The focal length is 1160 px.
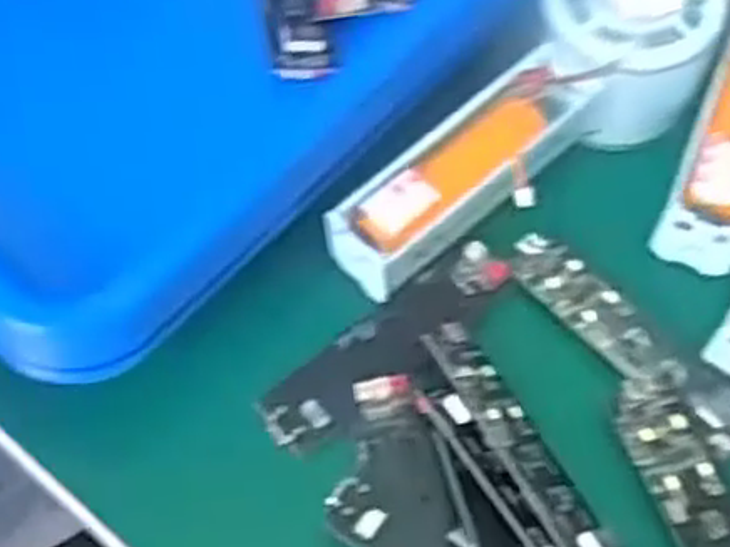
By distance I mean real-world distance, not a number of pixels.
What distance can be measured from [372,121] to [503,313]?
0.254ft

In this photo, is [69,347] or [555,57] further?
[555,57]

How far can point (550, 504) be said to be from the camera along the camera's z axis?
1.106 ft

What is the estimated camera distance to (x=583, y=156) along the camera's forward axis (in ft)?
1.354

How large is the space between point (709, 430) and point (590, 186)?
0.324 ft

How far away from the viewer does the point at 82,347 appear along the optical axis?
0.331 meters

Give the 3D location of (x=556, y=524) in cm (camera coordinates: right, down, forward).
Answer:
(5.4, 7.1, 33.1)

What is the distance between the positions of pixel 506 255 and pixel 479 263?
12mm

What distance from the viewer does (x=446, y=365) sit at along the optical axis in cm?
35.6

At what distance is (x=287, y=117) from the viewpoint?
0.376 m

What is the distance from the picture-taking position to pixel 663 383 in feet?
1.195

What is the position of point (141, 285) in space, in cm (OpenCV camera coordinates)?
(-6.6, 0.3, 34.1)

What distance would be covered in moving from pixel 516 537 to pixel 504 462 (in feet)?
0.071

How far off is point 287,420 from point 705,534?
0.128m

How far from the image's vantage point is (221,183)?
0.365 meters

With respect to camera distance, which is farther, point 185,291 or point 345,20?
point 345,20

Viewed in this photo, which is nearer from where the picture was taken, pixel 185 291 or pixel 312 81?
pixel 185 291

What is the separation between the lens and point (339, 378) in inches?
14.17

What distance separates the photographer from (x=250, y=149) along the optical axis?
0.371 meters

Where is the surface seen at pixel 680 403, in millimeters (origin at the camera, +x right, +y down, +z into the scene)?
(97, 40, 361)
